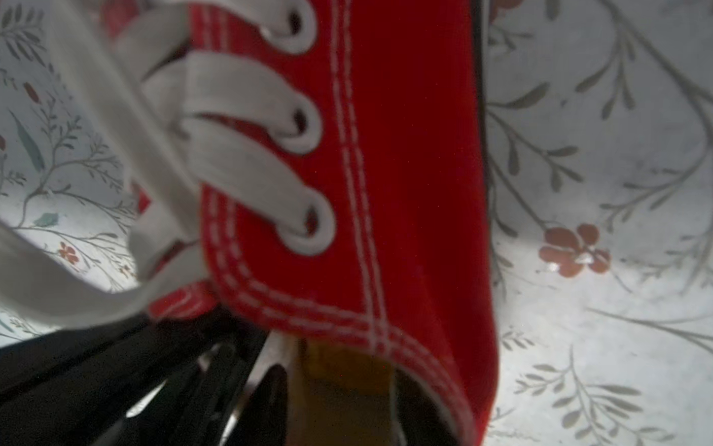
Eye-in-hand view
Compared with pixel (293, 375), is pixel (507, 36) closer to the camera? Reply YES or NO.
YES.
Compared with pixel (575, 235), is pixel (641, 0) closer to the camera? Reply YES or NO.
YES.
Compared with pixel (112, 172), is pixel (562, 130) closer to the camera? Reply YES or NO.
YES.
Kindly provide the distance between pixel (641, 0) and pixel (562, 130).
3.1 centimeters.
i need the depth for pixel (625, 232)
10.2 centimeters.
